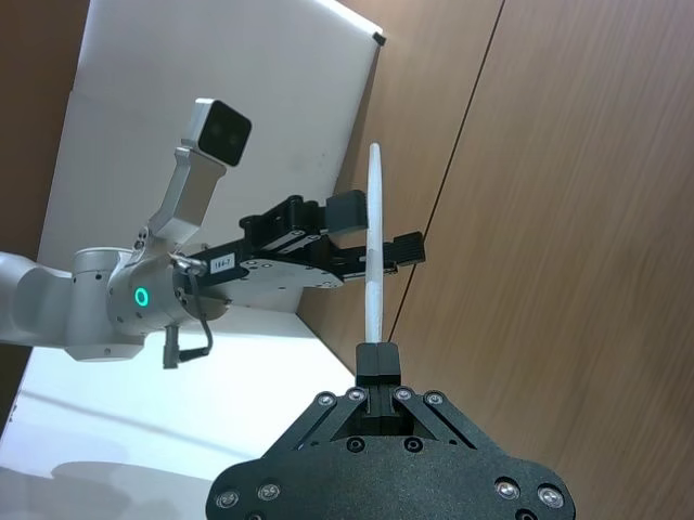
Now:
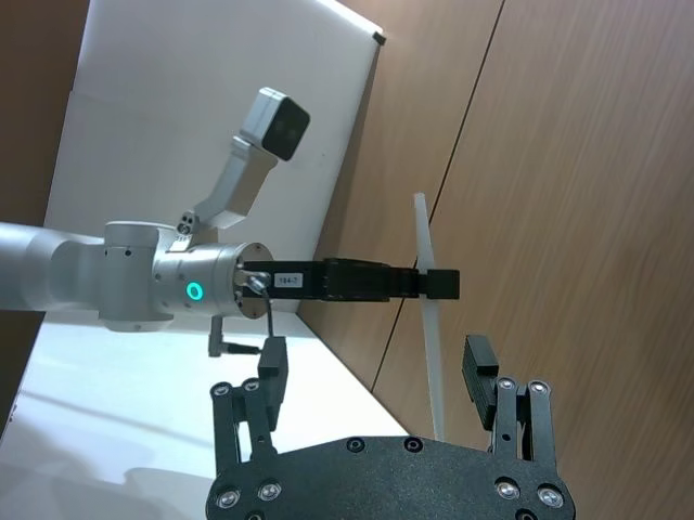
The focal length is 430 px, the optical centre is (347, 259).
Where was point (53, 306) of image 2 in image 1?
moved
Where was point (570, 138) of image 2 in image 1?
[570, 137]
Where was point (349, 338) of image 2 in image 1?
[349, 339]
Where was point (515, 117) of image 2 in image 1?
[515, 117]
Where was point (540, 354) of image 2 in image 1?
[540, 354]
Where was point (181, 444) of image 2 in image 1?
[179, 444]
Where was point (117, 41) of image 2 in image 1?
[117, 41]
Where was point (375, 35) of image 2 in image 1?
[375, 35]
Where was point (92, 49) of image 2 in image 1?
[92, 49]
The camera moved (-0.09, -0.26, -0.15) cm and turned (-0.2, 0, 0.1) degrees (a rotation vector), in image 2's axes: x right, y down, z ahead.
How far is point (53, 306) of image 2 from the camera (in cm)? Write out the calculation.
Match in image 1: it moved, so can't triangulate
Depth by eye ≈ 36.3 cm
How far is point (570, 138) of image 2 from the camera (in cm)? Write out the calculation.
Match in image 1: (570, 137)
Lens distortion: small
Without the rotation = (570, 137) rotated by (0.2, 0, -0.1) degrees = (570, 135)
Shift in y = 135 - 138 = -3 px, too small to triangulate
Depth by eye ≈ 52.9 cm
